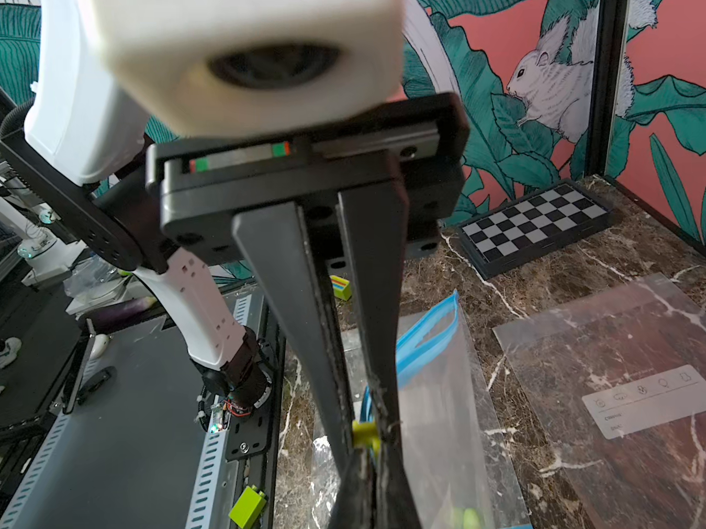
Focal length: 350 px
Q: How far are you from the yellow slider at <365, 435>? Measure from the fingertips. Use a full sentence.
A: The distance from the fingertips to the yellow slider at <365, 435> is 7 millimeters.
